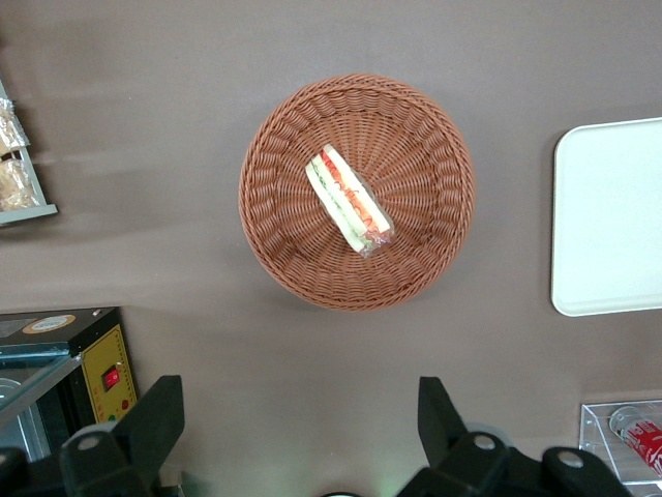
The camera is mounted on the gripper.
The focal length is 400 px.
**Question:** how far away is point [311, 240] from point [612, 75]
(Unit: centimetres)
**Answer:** It's about 44.0cm.

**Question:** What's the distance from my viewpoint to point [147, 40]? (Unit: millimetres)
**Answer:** Its depth is about 508mm.

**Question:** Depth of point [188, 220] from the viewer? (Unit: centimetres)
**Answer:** 56.5cm or so.

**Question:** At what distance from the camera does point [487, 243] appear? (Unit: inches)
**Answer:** Looks like 22.2in.

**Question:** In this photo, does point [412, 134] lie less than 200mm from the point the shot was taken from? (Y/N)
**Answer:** N

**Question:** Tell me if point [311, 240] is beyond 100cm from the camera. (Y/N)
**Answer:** N

